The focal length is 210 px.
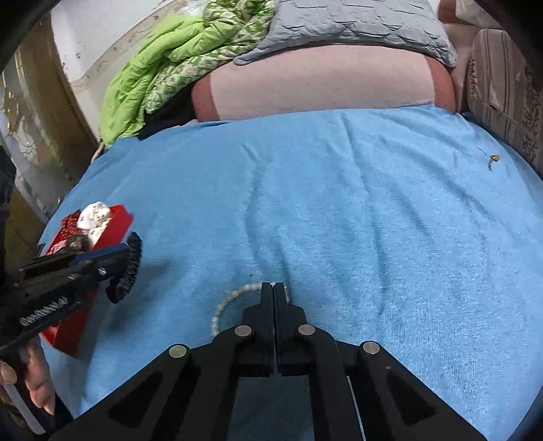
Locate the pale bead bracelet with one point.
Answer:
[234, 295]

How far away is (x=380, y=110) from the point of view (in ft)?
1.234

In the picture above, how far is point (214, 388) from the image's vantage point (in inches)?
1.95

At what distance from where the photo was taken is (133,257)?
0.128m

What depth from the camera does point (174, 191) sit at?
307 mm

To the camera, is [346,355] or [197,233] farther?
[197,233]

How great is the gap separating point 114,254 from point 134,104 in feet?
2.391

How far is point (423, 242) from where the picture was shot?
15.4 cm

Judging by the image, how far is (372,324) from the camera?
0.125 meters

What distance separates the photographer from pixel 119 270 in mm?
121

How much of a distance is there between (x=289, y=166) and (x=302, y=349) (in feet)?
0.815

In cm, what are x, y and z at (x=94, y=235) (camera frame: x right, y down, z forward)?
(-26.3, 0.2, 23.6)

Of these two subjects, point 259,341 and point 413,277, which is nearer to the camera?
point 259,341

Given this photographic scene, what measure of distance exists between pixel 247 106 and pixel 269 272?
0.499 meters

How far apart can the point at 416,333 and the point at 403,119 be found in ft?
1.375

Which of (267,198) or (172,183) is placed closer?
(267,198)

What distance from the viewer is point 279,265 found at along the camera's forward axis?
6.99 inches

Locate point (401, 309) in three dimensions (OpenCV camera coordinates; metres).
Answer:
(0.099, 0.056, 0.125)
